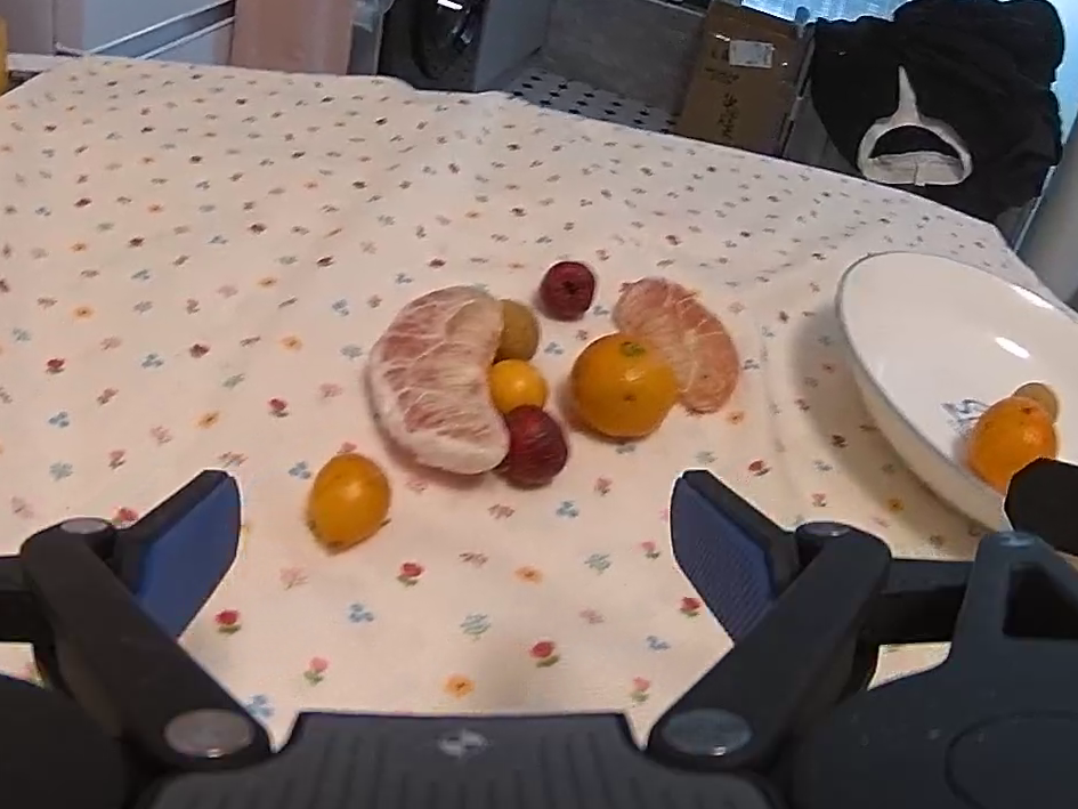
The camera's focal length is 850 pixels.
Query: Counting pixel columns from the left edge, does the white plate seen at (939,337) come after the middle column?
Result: yes
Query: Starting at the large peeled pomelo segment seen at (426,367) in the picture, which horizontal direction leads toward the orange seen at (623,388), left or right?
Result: right
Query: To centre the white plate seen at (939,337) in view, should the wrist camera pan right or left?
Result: right
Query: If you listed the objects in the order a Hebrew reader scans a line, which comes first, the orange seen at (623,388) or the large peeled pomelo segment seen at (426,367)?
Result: the orange
